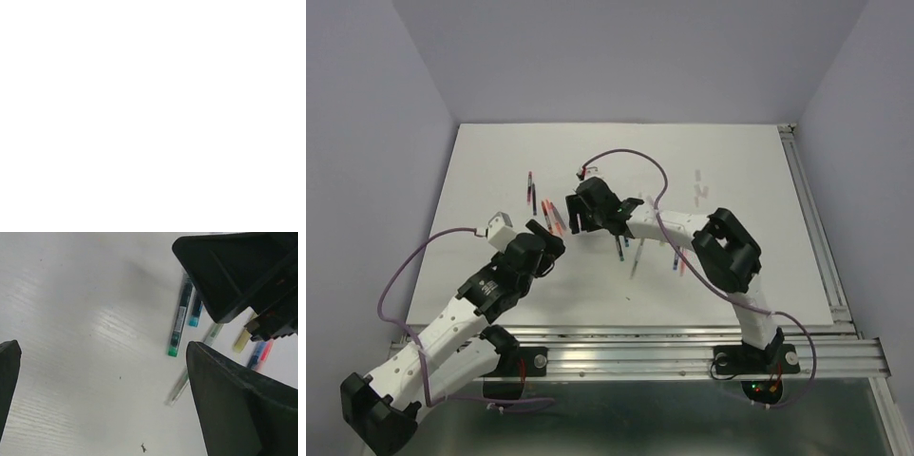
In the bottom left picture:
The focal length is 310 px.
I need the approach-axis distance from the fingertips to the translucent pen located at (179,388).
Around 8.0 cm to go.

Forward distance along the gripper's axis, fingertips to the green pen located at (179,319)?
Looks like 13.4 cm.

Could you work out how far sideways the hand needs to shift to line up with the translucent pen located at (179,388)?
Roughly 8.4 cm to the right.

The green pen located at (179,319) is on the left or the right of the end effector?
I'd say right.

